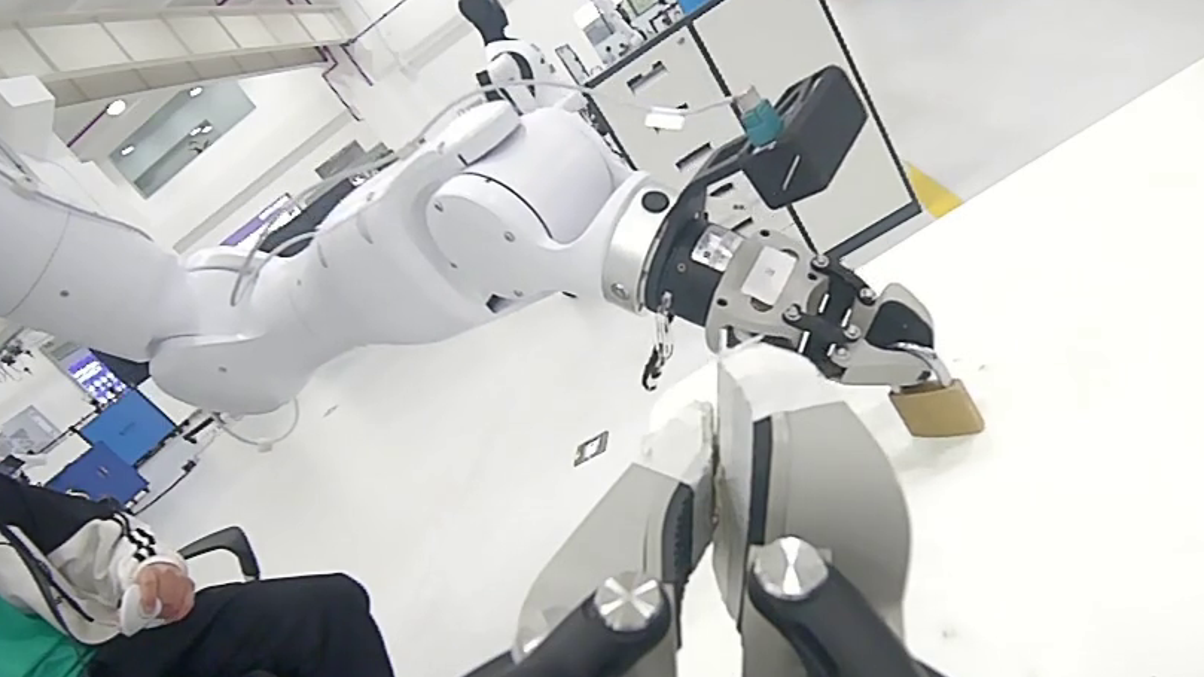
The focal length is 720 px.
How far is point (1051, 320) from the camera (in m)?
0.42
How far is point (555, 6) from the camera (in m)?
5.49
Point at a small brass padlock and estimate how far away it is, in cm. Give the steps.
Pixel: (935, 408)
Edge pixels: (900, 418), (977, 408)
Size in the image = √((977 - 900)² + (418 - 408)²) = 78 px
Actual size ≈ 4.0 cm
Distance from the camera = focal length × actual size / size in the image = 720 × 4.0 / 78 = 36.9 cm
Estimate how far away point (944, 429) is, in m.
0.39
